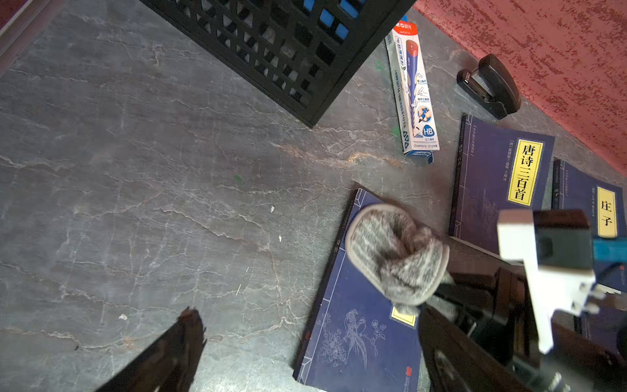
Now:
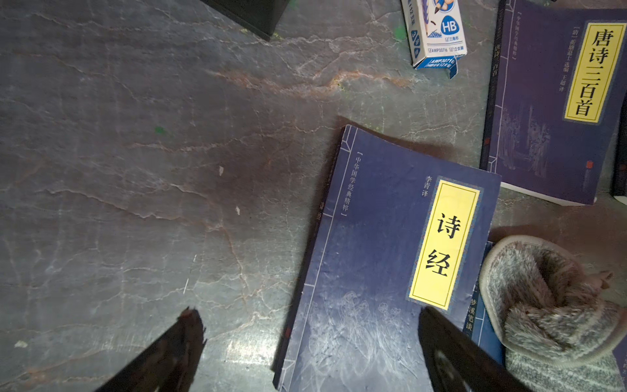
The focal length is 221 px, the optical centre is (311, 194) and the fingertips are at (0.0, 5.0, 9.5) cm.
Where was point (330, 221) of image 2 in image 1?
[344, 254]
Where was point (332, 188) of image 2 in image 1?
[347, 230]
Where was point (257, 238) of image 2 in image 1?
[291, 260]
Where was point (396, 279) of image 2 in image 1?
[384, 302]
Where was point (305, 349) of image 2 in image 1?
[319, 351]
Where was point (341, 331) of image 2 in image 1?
[345, 340]
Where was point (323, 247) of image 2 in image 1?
[337, 272]
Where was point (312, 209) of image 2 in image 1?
[330, 244]
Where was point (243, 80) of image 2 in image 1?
[293, 151]
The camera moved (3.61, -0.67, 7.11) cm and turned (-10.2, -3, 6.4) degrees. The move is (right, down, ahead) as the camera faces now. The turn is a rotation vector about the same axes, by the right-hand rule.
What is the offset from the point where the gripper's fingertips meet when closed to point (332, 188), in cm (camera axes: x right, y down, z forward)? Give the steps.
Match in image 1: (347, 230)
Lens distortion: small
Without the rotation = (347, 230) rotated by (10.2, 3, -6.4) degrees = (360, 186)
Shift in x = 360 - 332 = 28 px
Pixels from centre = 360 - 311 = 49 px
Depth = (focal length * move right - pixels from centre * move ahead) / shift = (221 * 3.61 - 49 * 7.11) / 28 = (797.81 - 348.39) / 28 = 449.42 / 28 = 16.1 cm
Right of the camera = (x - centre x) * depth / focal length = (332 - 311) * 16.1 / 221 = 1.5 cm
Down from the camera = (y - centre y) * depth / focal length = (188 - 194) * 16.1 / 221 = -0.4 cm
From the fingertips = (right, down, depth) - fingertips = (1.5, -0.4, 16.1) - (0.0, 5.0, 9.5) = (1.5, -5.4, 6.6) cm
Would the fingertips close on that exact spot? no
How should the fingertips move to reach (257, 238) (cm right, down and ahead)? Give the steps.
Match in image 1: (291, 260)
Lens distortion: small
Without the rotation = (291, 260) rotated by (10.2, 3, -6.4) degrees = (308, 220)
Shift in x = 308 - 257 = 51 px
Pixels from centre = 308 - 311 = -3 px
Depth = (focal length * move right - pixels from centre * move ahead) / shift = (221 * 3.61 - (-3) * 7.11) / 51 = (797.81 - (-21.33)) / 51 = 819.14 / 51 = 16.1 cm
Right of the camera: about -3.9 cm
Down from the camera: about 3.0 cm
From the fingertips = (right, down, depth) - fingertips = (-3.9, 3.0, 16.1) - (0.0, 5.0, 9.5) = (-3.9, -2.0, 6.6) cm
Would the fingertips close on that exact spot? no
